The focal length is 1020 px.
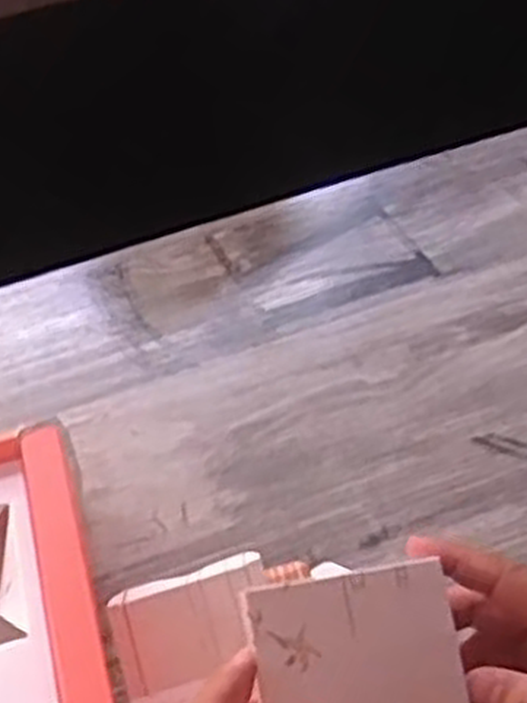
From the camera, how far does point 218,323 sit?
2.347 feet

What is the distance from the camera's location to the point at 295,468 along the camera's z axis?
617 millimetres

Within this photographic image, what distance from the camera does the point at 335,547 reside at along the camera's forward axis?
1.885ft

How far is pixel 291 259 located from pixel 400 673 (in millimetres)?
416

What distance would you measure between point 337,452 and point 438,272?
0.188 metres

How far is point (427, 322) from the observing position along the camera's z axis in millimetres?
703

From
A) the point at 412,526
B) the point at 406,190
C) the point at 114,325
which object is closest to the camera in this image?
the point at 412,526

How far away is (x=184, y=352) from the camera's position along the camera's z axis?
27.60 inches

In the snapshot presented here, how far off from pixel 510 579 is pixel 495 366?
24.9 cm

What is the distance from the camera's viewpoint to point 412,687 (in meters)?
0.411

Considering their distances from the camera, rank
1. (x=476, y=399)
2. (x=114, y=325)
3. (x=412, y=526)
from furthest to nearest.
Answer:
(x=114, y=325) > (x=476, y=399) > (x=412, y=526)

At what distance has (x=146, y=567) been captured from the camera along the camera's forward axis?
0.573 m

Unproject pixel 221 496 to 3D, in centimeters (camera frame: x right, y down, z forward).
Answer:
(-2.5, 8.7, 60.6)

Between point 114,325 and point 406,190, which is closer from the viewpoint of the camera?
point 114,325

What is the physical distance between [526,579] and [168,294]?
0.387 meters

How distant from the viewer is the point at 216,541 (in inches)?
22.94

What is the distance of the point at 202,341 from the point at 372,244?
16.1 cm

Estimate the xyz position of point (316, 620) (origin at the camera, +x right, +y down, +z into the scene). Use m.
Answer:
(0.022, 0.112, 0.414)

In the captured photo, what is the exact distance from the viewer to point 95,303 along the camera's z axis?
751 millimetres

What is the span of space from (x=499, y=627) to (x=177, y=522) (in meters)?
0.207

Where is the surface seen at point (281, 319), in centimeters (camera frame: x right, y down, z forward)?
(1.2, -2.1, 72.1)
